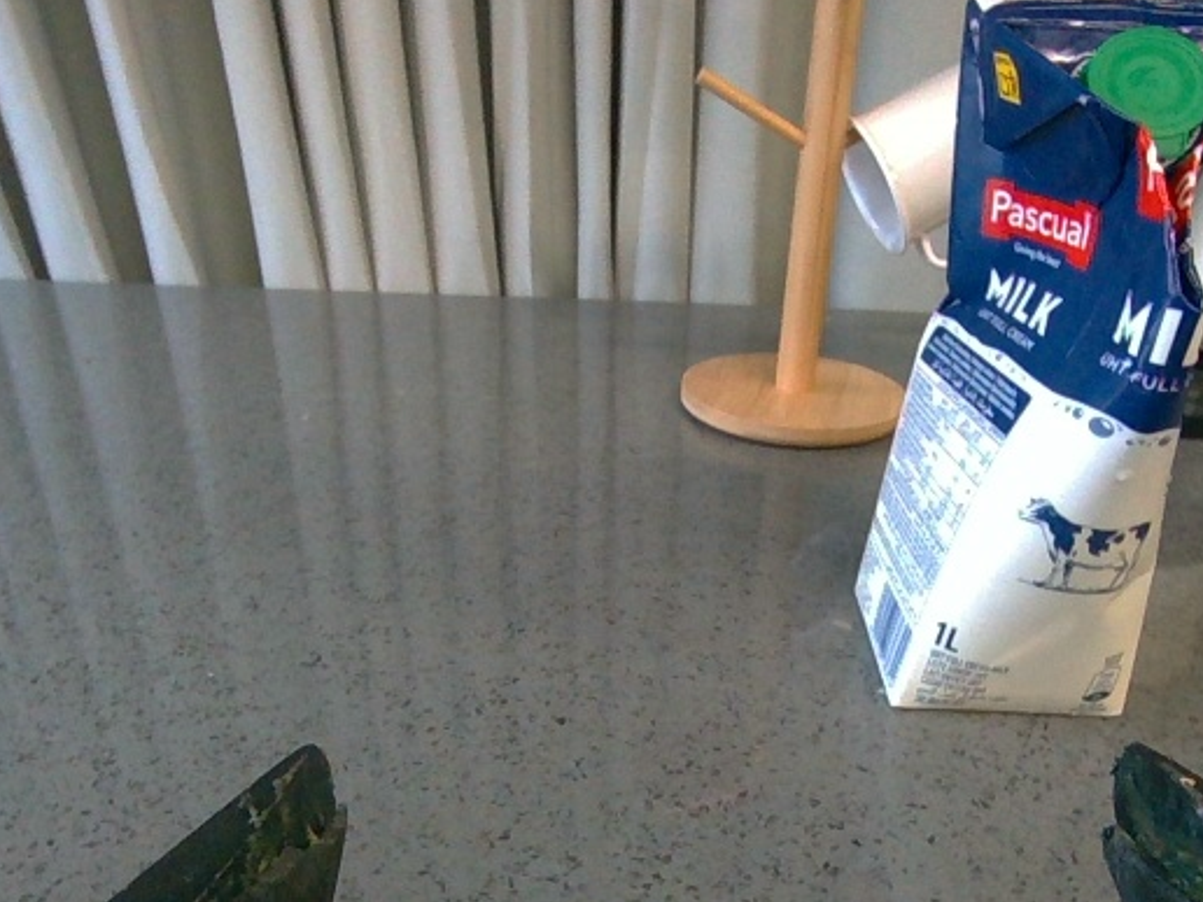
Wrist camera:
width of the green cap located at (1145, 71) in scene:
0.029 m.
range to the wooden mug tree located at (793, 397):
0.511 m.
